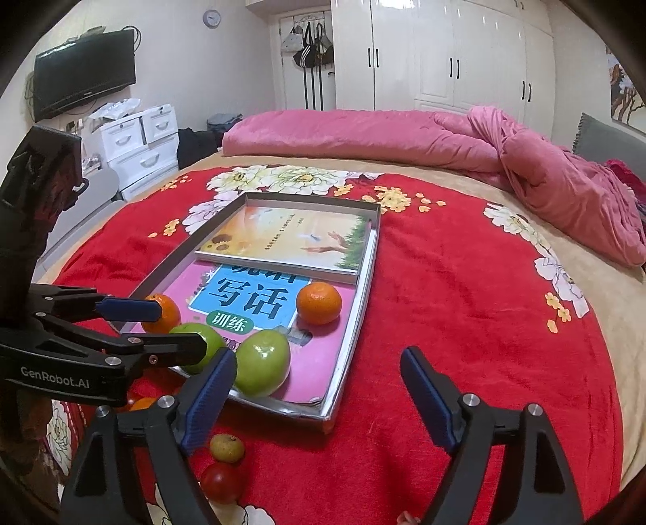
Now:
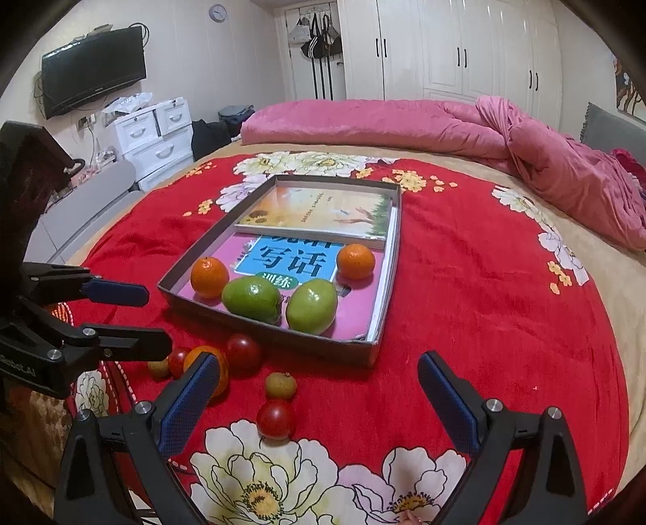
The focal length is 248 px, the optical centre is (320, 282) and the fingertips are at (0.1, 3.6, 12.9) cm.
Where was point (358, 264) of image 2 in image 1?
[319, 308]
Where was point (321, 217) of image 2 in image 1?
[288, 243]
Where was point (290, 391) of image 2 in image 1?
[236, 456]
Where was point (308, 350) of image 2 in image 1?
[256, 412]
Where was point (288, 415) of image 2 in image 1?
[233, 480]
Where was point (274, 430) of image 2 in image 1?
[219, 494]
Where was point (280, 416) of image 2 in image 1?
[224, 481]
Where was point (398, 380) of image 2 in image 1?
[358, 449]
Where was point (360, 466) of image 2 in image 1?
out of view
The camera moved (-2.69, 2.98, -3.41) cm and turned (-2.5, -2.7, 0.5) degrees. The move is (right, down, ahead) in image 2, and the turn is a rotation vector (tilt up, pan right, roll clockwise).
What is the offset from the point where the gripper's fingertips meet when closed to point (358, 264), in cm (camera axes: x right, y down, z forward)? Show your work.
In image 1: (319, 308)
Lens distortion: small
Without the rotation = (319, 308) rotated by (2.5, 2.7, -0.5) degrees = (331, 297)
Shift in y = 297 − 264 = 33 px
Pixels from centre = 297 − 282 = 15 px
Depth = (focal length × move down − pixels from centre × move ahead) / shift = (248 × 2.98 − 15 × (-3.41)) / 33 = (739.04 − (-51.15)) / 33 = 790.19 / 33 = 23.9 cm
Right of the camera = (x − centre x) × depth / focal length = (358 − 320) × 23.9 / 248 = 3.7 cm
Down from the camera = (y − centre y) × depth / focal length = (264 − 282) × 23.9 / 248 = -1.7 cm
From the fingertips = (right, down, depth) − fingertips = (3.7, -1.7, 23.9) − (0.1, 3.6, 12.9) = (3.6, -5.3, 11.0) cm
Is that point where the fingertips would close? no
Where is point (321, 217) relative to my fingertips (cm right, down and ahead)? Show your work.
In image 1: (288, 243)
Lens distortion: small
Without the rotation = (288, 243) rotated by (2.5, 2.7, -0.5) degrees = (299, 232)
Shift in x = 299 − 321 = -22 px
Pixels from centre = 299 − 320 = -21 px
Depth = (focal length × move right − pixels from centre × move ahead) / shift = (248 × (-2.69) − (-21) × (-3.41)) / (-22) = (-667.12 − 71.61) / (-22) = -738.73 / (-22) = 33.6 cm
Right of the camera ≈ 0.1 cm
Down from the camera ≈ -9.1 cm
From the fingertips = (right, down, depth) − fingertips = (0.1, -9.1, 33.6) − (0.1, 3.6, 12.9) = (0.0, -12.7, 20.7) cm
Is that point where the fingertips would close? no
